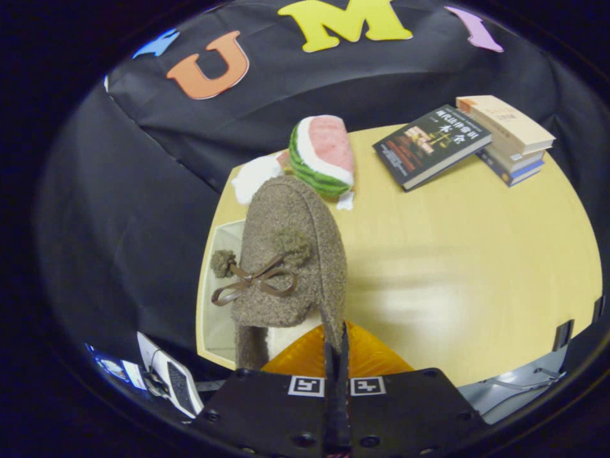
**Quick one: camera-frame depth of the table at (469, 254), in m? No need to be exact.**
0.29

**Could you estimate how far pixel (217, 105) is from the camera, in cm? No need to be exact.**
58

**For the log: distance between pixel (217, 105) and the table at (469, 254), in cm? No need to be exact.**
94

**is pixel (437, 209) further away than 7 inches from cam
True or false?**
true

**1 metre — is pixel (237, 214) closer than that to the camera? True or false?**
true

